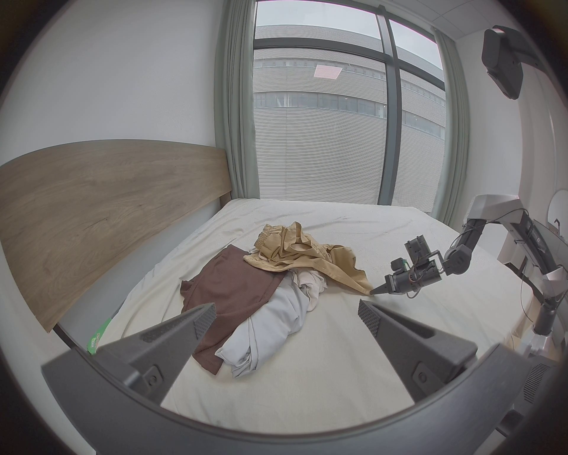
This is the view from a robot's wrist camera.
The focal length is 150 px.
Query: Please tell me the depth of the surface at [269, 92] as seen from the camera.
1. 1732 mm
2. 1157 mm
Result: 2
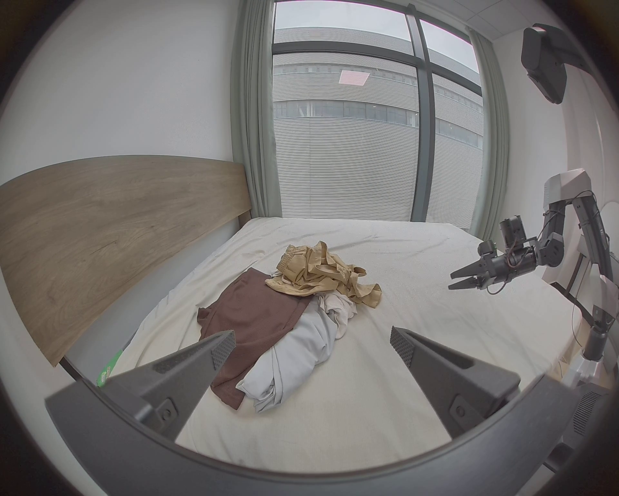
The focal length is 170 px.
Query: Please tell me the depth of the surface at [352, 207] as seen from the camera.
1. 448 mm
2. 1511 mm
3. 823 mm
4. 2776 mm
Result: 2
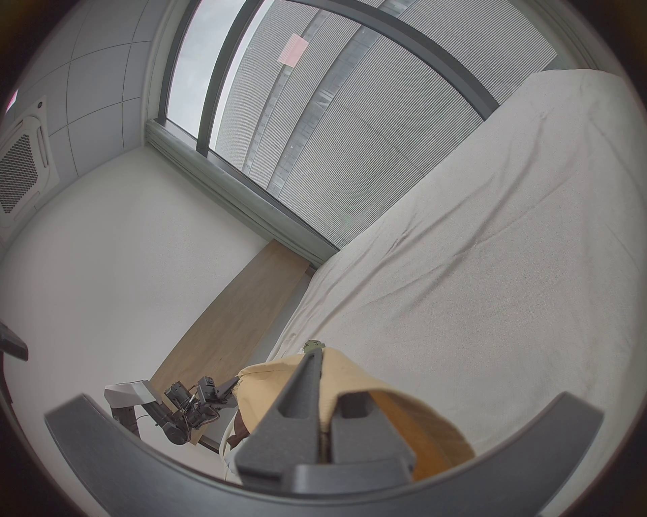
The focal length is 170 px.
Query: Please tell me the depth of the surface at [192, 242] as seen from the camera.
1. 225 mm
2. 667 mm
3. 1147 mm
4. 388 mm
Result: 3
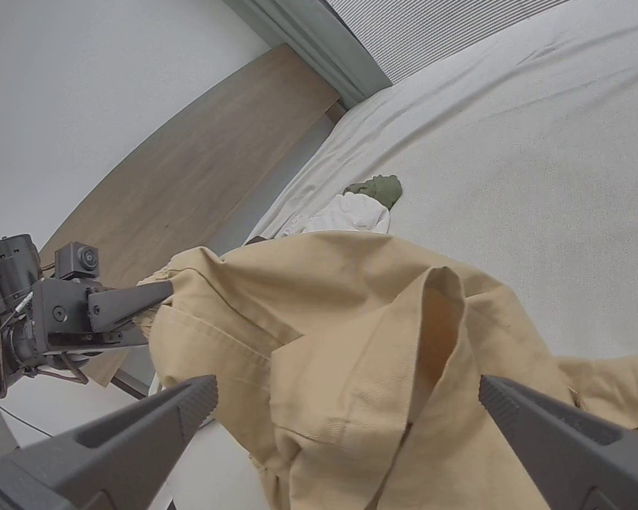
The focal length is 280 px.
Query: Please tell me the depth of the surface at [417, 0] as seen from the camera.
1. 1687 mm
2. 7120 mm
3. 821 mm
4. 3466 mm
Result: 3
